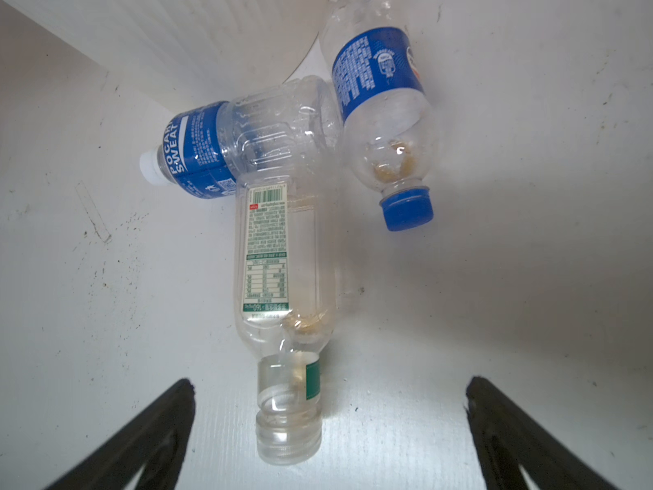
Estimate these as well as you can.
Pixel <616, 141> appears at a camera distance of 6.8 inches.
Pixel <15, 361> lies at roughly 11.6 inches from the camera.
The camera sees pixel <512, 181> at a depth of 7.3 inches.
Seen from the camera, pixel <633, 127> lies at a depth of 6.8 inches.
